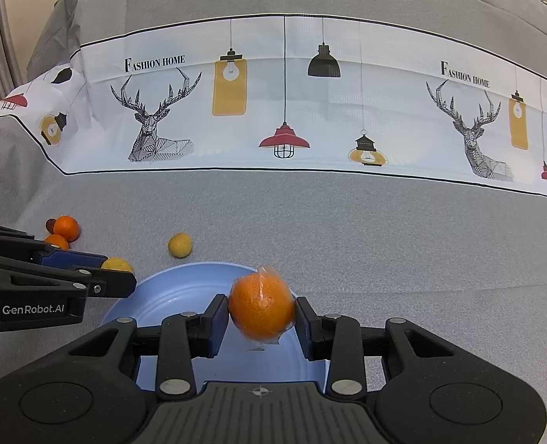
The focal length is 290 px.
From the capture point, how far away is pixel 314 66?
18.27 inches

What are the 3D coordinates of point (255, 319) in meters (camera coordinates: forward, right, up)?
(0.127, -0.008, -0.044)

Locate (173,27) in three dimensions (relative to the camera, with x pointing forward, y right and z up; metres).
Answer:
(0.448, -0.188, 0.380)

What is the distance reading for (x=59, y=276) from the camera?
0.394ft

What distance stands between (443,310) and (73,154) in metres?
0.66

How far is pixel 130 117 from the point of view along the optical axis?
511 mm

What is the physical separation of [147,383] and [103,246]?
20.5 cm

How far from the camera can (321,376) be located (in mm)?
194

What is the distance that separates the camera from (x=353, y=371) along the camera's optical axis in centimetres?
6.2

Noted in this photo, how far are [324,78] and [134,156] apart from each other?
0.36 meters

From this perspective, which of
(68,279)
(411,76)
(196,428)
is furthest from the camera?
(411,76)

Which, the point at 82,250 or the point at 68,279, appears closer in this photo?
the point at 68,279

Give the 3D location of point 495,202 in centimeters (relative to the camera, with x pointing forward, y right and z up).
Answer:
(38.3, 37.2, 3.6)

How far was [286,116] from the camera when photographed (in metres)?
0.49

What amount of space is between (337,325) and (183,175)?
0.39 meters

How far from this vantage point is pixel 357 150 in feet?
1.53

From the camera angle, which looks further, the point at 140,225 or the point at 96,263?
the point at 140,225

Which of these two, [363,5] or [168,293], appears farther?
[363,5]

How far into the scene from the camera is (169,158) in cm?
46.6

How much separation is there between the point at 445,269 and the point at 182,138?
46.0cm

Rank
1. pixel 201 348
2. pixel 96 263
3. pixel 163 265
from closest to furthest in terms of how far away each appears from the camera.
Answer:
pixel 201 348, pixel 96 263, pixel 163 265

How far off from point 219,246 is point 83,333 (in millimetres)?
184

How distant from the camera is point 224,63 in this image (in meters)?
0.48
